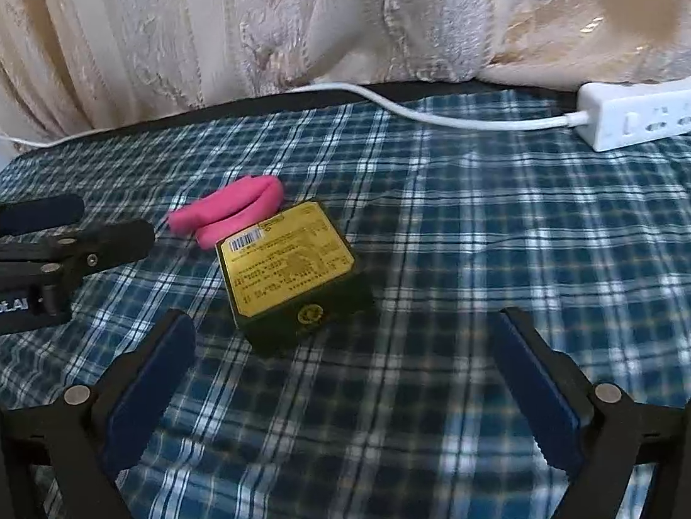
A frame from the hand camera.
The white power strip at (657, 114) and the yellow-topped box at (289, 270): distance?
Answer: 28.5 centimeters
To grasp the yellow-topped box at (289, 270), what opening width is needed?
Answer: 6.3 centimeters
